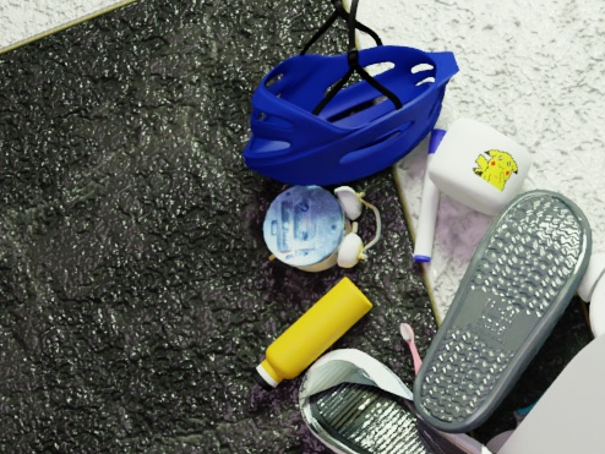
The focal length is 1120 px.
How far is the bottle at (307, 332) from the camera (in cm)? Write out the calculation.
Opposite edges: (263, 380), (360, 290)
Physical span ≈ 14.0 cm
Span in the image = sqrt((360 - 263)^2 + (380 - 290)^2) = 132 px
Depth = focal length * physical span / span in the image = 1120 * 14.0 / 132 = 118.8 cm
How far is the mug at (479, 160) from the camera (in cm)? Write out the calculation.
Opposite edges: (440, 142), (523, 190)
Physical span ≈ 9.9 cm
Span in the image = sqrt((523 - 440)^2 + (190 - 142)^2) = 96 px
Depth = focal length * physical span / span in the image = 1120 * 9.9 / 96 = 115.5 cm
